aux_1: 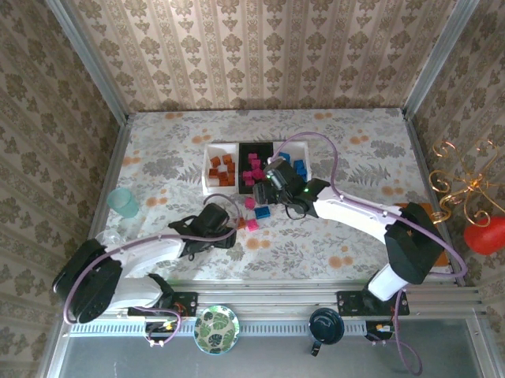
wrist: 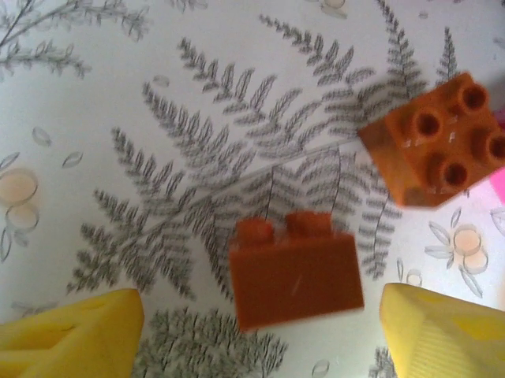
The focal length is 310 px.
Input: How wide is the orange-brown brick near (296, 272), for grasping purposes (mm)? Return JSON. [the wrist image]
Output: {"value_mm": 31}
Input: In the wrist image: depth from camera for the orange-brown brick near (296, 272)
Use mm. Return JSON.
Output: {"value_mm": 74}
